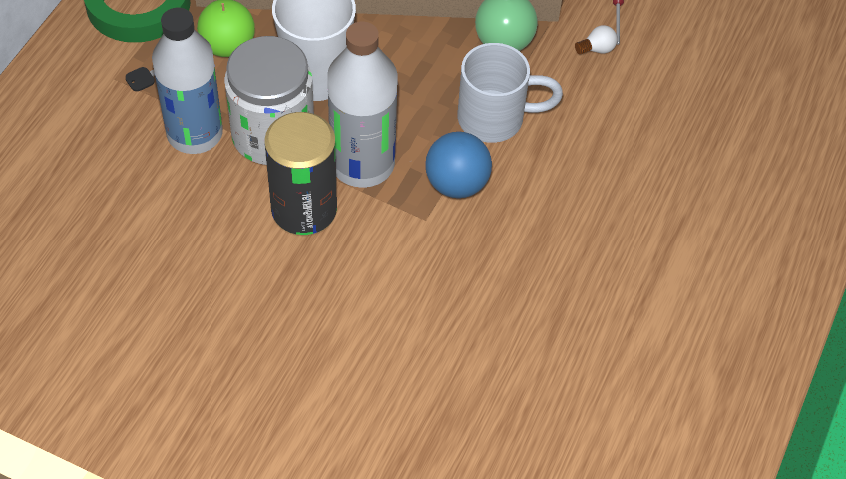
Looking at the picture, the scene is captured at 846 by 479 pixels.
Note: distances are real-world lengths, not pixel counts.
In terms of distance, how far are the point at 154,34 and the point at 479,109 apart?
371 mm

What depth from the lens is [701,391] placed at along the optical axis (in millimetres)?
1388

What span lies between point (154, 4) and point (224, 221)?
0.30 meters

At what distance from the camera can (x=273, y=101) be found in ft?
4.68

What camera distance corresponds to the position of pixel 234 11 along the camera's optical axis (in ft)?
5.09

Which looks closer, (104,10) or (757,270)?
(757,270)

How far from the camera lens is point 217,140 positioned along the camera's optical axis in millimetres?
1524

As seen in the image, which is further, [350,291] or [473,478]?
[350,291]

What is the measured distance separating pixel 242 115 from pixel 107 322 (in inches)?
9.46

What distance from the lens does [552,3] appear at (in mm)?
1608

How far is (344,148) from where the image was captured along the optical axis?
1454 millimetres

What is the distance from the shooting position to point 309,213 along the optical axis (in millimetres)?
1433

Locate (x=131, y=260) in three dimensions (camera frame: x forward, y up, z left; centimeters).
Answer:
(144.6, -2.1, 28.6)

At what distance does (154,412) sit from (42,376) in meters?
0.11

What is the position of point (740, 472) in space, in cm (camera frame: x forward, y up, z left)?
(134.5, -21.2, -29.0)

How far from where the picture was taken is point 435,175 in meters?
1.46

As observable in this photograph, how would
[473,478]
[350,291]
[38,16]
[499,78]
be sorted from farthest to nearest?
[38,16], [499,78], [350,291], [473,478]

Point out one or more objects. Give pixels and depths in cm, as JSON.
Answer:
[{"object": "bottle", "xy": [363, 108], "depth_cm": 139.4}, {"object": "can", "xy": [301, 172], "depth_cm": 137.4}]
